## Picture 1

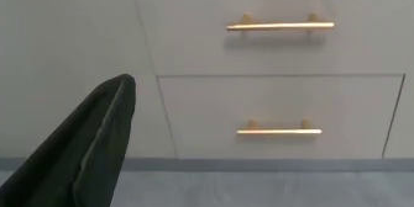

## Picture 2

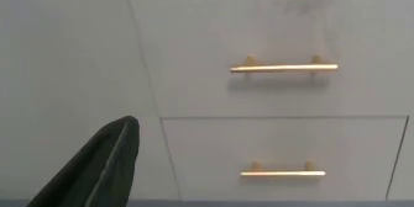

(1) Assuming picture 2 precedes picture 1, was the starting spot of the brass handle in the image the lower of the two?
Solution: yes
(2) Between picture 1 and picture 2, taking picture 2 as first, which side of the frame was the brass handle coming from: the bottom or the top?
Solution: the bottom
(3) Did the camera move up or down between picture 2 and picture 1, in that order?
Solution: down
